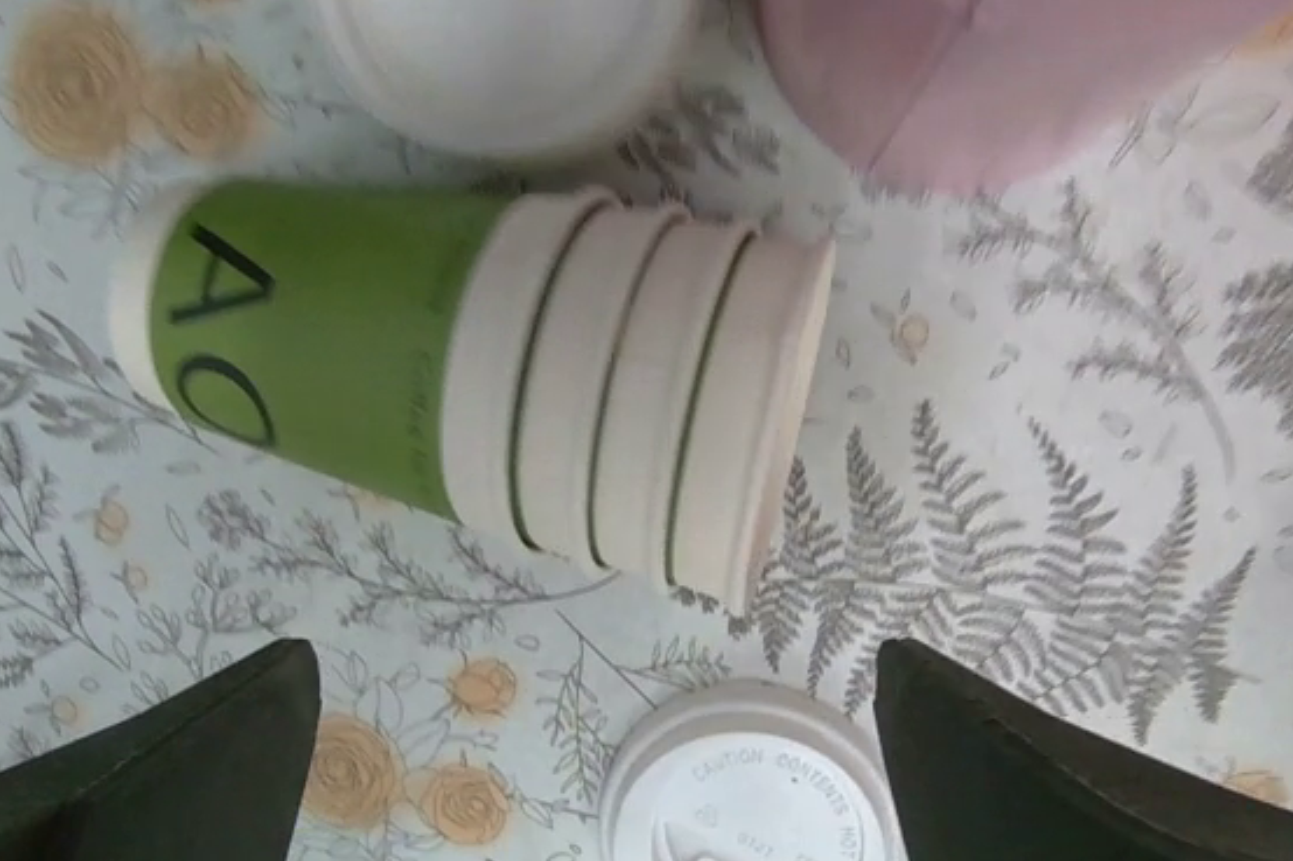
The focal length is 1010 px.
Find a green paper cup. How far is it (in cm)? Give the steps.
Pixel: (325, 311)
Edge pixels: (298, 462), (373, 190)
Apparent size = √((373 − 298)² + (462 − 190)²) = 282 px
True size ≈ 6.3 cm
Distance = focal length × true size / apparent size = 1010 × 6.3 / 282 = 22.6 cm
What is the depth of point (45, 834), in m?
0.078
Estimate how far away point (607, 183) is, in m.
0.275
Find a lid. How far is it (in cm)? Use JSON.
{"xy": [505, 50], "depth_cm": 22.0}
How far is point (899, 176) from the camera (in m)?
0.258
